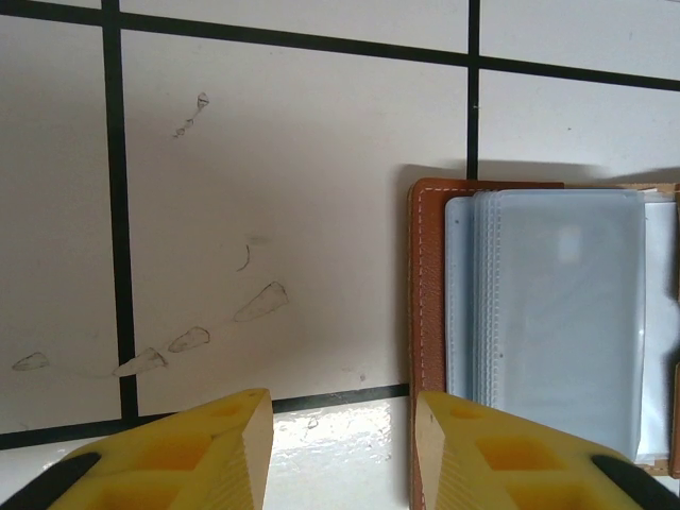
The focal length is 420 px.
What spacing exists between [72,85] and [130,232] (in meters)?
0.04

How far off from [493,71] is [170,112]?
9.6 cm

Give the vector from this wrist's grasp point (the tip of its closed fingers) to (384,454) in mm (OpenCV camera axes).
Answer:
(13, 26, 34)

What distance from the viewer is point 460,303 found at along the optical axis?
0.12 metres

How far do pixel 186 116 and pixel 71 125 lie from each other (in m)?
0.03

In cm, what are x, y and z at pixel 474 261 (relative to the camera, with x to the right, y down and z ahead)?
(3.9, 0.1, 12.1)

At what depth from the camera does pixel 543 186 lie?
13.5cm

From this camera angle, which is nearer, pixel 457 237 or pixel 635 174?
pixel 457 237

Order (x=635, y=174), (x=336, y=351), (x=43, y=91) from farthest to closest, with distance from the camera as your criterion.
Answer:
(x=635, y=174) → (x=336, y=351) → (x=43, y=91)

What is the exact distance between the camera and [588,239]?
12.7cm

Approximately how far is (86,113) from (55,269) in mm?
38

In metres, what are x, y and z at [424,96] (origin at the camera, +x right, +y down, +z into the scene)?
(0.026, -0.048, 0.124)

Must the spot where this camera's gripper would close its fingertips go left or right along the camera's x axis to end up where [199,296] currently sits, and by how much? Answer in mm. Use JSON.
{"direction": "left", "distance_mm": 38}

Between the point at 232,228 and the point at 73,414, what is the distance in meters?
0.06

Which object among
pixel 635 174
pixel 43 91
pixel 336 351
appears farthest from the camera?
pixel 635 174

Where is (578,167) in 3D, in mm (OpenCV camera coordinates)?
(82, -31, 142)

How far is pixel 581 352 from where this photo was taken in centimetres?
13.0

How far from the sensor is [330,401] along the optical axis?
4.81 inches

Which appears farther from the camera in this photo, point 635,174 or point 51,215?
point 635,174

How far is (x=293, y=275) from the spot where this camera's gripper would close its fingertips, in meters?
0.04

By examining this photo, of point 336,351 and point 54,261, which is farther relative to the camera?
point 336,351

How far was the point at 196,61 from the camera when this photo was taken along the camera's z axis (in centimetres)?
10.5

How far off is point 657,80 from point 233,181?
0.502 ft

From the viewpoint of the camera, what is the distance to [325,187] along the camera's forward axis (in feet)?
0.38

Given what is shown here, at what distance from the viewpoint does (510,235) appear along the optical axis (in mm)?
119

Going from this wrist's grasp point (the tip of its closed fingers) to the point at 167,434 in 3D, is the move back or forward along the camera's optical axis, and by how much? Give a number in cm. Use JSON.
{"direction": "back", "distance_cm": 2.4}

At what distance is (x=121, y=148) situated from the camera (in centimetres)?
10.2
